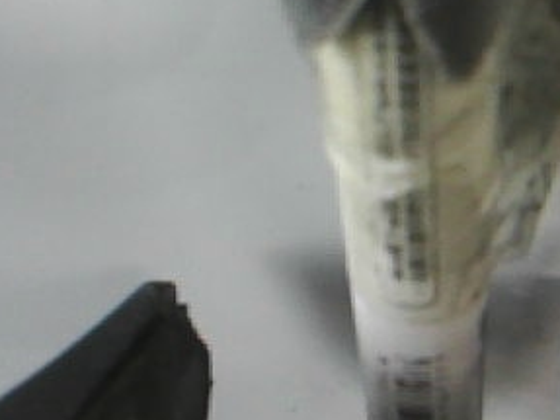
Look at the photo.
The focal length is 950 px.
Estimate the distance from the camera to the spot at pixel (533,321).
14.0 centimeters
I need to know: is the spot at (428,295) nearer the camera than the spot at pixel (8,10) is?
yes
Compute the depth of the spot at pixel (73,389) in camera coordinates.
9.5 centimeters
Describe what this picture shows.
A blurry close-up shows a pale, cream-coloured object with dark printed markings against a plain grey surface, with dark gripper parts at the edges.
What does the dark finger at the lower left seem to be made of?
Dark plastic or rubber
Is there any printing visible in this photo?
Yes, there is
